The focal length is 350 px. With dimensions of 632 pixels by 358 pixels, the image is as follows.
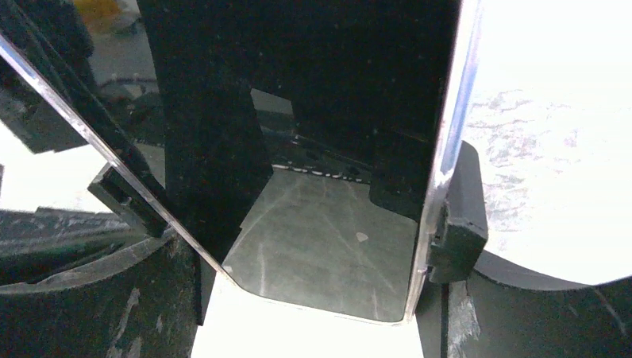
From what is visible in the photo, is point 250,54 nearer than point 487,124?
Yes

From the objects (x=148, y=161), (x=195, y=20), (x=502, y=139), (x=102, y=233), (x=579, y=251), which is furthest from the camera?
(x=502, y=139)

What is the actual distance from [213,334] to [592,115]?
286 mm

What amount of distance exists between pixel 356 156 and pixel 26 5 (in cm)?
6.7

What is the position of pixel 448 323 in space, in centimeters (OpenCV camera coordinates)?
(3.9, 4.2, 9.9)

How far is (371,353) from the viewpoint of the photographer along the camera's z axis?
0.661 feet

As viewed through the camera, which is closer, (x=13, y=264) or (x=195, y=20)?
(x=195, y=20)

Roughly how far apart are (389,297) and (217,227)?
0.191 feet

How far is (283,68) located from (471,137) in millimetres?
198

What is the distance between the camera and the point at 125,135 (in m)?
0.08

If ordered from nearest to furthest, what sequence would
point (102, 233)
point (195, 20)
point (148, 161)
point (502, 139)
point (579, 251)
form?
point (195, 20), point (148, 161), point (102, 233), point (579, 251), point (502, 139)

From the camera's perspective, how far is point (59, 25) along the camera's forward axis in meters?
0.06

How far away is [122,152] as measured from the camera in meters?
0.08

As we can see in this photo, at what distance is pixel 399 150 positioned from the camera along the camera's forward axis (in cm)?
7.1

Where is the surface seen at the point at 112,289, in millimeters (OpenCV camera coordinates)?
(-45, 24, 77)

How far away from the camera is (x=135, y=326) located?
0.09 meters

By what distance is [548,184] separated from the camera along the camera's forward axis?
0.698ft

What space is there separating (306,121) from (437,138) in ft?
0.09

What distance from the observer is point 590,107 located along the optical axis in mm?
223

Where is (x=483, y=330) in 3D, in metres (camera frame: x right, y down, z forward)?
(0.038, 0.034, 0.076)

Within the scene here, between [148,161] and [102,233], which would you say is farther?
[102,233]

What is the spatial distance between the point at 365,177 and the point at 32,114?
19.3 centimetres

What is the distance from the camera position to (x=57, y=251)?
0.11 metres
